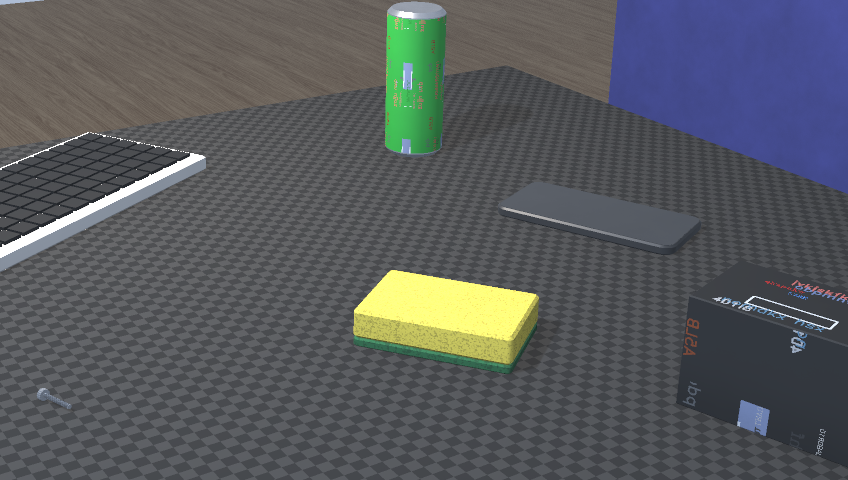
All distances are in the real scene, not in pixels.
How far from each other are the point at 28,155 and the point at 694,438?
2.235 ft

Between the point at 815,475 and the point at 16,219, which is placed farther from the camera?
the point at 16,219

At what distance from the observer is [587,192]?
1060mm

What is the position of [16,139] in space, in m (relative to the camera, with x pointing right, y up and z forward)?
(-1.141, 0.281, 3.517)

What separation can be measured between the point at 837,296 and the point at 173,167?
57.5cm

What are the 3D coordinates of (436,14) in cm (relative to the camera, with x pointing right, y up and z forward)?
(1.1, 19.9, 110.7)

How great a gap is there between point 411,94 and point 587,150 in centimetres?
18.2

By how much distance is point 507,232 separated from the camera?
99.6 centimetres

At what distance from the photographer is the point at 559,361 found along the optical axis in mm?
802

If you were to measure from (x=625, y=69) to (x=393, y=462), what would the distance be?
3.158ft

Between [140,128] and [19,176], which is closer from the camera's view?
[19,176]

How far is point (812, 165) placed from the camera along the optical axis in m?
1.346

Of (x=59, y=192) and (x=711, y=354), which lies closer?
(x=711, y=354)

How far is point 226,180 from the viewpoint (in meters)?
1.086

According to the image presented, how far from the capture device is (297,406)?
742 mm

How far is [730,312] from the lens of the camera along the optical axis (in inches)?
28.14

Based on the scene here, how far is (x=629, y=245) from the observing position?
0.973 metres
